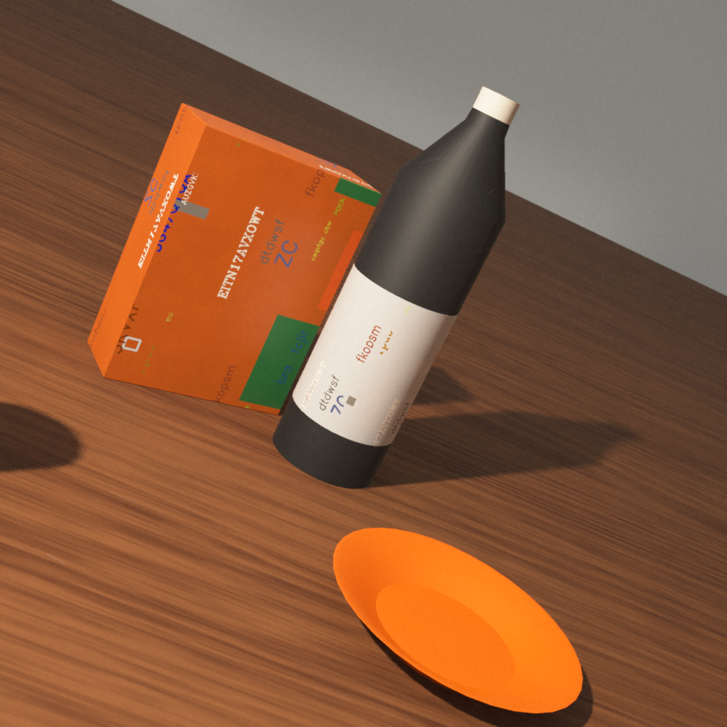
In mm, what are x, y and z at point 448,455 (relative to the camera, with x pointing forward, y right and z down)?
(919, 81, 87)

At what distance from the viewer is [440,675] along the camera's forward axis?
560 millimetres

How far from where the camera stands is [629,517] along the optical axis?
993 mm

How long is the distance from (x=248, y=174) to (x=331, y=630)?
0.333m

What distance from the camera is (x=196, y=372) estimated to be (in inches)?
30.08

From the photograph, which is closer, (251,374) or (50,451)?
(50,451)

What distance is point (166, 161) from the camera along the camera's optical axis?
2.366 ft

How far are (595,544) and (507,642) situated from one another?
27.5 centimetres

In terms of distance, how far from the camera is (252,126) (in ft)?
8.453

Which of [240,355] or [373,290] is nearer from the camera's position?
[373,290]

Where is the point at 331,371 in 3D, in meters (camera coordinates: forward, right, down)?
(0.722, -0.024, 0.006)

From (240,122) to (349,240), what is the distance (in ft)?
6.122

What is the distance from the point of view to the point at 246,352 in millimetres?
775

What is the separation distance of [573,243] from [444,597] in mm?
3248

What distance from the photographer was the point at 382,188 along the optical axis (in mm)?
2606

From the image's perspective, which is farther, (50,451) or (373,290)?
(373,290)

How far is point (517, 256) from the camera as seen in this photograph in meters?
2.577
